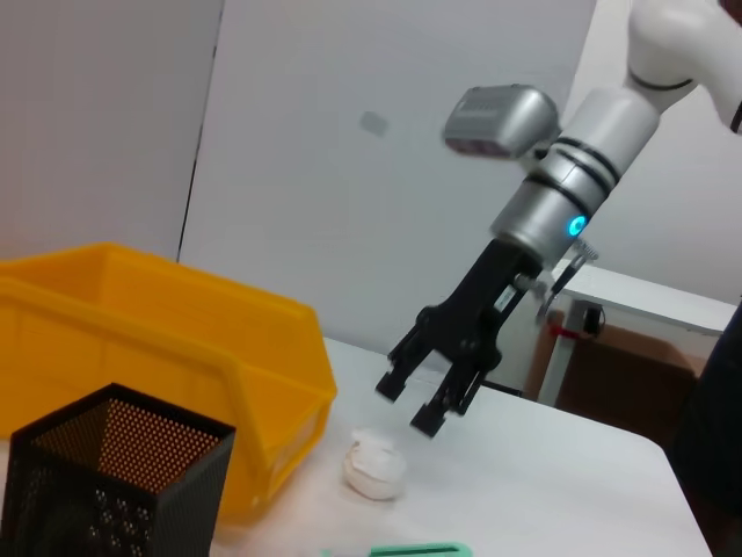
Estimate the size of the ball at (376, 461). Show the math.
Physical size ≈ 4.5 cm
Endpoints: (365, 496), (385, 438)
Size in the image = sqrt((385 - 365)^2 + (496 - 438)^2) = 61 px
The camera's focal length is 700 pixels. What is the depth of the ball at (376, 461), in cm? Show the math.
Depth = focal length * physical size / size in the image = 700 * 4.5 / 61 = 51.6 cm
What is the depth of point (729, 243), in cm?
265.0
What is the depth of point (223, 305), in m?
0.552
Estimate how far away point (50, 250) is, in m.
0.617
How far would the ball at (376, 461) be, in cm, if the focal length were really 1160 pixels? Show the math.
Depth = focal length * physical size / size in the image = 1160 * 4.5 / 61 = 85.6 cm
